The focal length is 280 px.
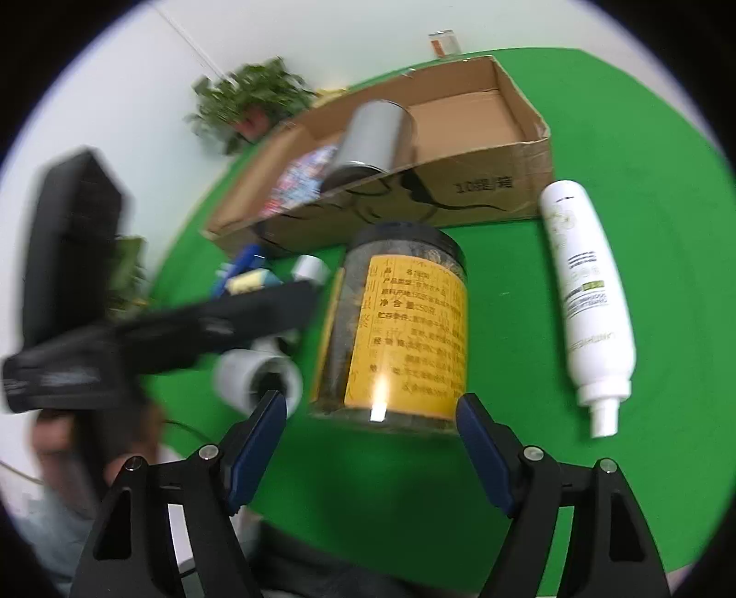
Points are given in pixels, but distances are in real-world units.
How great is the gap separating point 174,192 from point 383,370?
108.1 centimetres

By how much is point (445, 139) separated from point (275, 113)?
1.008 meters

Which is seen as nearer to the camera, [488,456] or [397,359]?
[488,456]

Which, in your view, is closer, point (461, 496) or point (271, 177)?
point (461, 496)

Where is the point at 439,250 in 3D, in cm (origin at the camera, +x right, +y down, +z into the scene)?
(3.4, -3.3, 13.5)

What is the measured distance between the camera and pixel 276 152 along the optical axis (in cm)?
40.6

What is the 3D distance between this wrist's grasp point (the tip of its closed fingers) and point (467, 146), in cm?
26.2

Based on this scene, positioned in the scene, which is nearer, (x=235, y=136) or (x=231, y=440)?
(x=231, y=440)

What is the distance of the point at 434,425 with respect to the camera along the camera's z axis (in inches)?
4.31

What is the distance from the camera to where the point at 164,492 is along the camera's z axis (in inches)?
2.09

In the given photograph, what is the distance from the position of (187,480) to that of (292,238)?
238 mm

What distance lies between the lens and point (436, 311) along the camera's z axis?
12.4cm

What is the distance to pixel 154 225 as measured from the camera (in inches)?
28.64

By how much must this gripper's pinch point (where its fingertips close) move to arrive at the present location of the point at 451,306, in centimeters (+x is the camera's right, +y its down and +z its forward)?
(3.8, -4.1, 0.1)

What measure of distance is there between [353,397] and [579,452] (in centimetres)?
12.8

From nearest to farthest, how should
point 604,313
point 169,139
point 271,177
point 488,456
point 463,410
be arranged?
point 488,456 → point 463,410 → point 604,313 → point 271,177 → point 169,139

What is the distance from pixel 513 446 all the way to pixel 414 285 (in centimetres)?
8.0

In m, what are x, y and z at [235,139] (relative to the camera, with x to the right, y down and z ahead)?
(-0.585, -0.772, 0.953)

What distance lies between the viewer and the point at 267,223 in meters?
0.248

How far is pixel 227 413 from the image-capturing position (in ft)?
0.775

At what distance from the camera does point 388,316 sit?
0.393 ft

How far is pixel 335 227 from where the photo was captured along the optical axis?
0.764 feet

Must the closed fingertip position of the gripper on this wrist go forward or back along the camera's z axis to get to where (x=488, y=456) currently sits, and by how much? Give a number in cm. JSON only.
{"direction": "back", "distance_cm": 5.8}

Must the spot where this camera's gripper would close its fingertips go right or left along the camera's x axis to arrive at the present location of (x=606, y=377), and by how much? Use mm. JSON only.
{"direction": "right", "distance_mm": 118}

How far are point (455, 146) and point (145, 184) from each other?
39.31 inches

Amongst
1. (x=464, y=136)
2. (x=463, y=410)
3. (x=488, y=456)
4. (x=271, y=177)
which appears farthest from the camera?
(x=271, y=177)

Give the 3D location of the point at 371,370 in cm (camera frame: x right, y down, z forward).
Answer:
(0.1, 2.2, 11.3)
